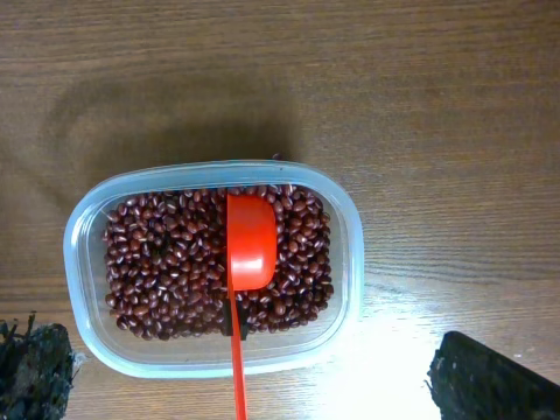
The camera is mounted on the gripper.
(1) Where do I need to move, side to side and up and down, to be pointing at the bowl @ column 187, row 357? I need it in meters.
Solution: Left: 0.043 meters, down: 0.103 meters.
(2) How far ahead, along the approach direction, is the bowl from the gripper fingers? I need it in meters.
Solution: 0.096 meters.
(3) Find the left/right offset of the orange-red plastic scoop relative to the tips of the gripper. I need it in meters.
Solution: Left: 0.004 meters.
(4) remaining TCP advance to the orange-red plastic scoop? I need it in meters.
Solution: 0.115 meters.
